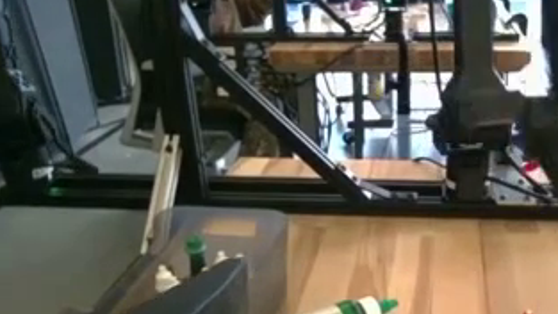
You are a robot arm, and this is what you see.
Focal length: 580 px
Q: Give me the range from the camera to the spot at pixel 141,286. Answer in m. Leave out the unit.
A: 0.617
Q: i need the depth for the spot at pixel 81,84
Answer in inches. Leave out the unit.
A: 146.6
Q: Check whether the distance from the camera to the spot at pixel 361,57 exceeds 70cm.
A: Yes.
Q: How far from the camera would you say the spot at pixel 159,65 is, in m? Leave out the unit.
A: 0.728
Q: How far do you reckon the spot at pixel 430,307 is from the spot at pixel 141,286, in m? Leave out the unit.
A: 0.293
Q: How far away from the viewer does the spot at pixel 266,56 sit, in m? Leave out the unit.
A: 1.833
